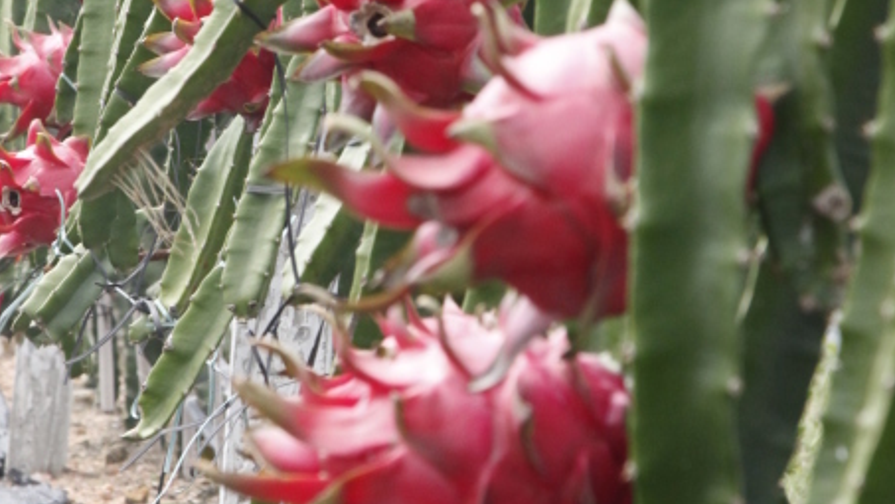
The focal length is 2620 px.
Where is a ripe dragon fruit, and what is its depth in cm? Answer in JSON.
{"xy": [447, 453], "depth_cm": 103.2}
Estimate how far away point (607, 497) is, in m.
1.065
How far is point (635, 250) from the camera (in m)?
1.033
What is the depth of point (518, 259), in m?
1.036
